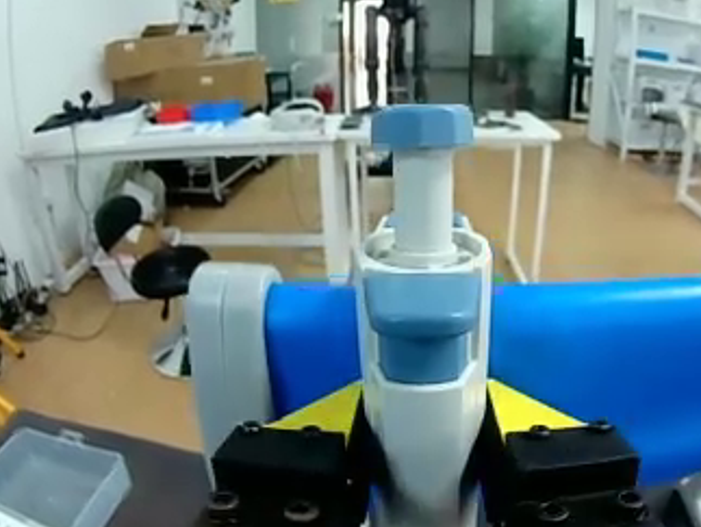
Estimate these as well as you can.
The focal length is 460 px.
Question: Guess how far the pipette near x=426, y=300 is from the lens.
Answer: 0.08 m

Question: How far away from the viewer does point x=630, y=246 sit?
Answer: 2.20 m

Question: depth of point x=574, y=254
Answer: 2.18 m

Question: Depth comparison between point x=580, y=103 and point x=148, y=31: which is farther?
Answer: Point x=580, y=103

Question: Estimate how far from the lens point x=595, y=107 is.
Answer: 4.05 m

